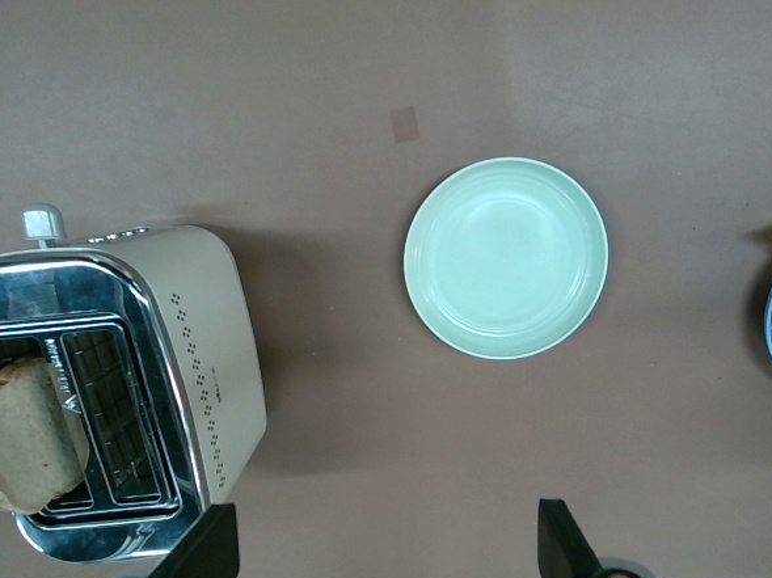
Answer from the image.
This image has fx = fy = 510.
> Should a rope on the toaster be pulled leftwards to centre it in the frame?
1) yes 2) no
2) no
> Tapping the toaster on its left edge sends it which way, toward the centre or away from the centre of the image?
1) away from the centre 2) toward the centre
2) toward the centre
